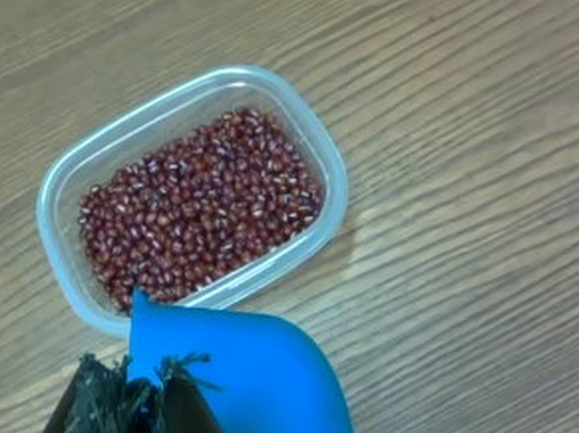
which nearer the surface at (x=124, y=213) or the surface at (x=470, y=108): the surface at (x=124, y=213)
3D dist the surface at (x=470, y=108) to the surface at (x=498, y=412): 6.9in
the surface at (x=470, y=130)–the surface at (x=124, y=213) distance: 8.5in
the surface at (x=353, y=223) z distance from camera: 16.0in
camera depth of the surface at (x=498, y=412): 14.9in
